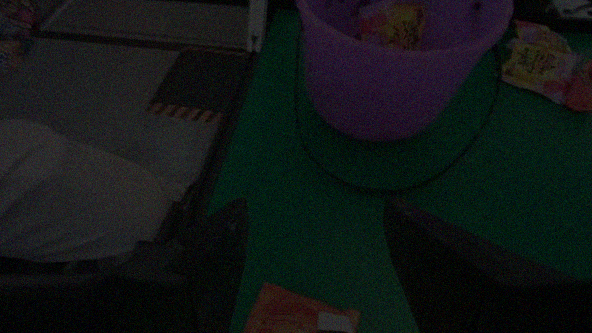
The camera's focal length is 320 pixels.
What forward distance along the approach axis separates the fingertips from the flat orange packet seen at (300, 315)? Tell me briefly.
0.079 m along the approach axis.

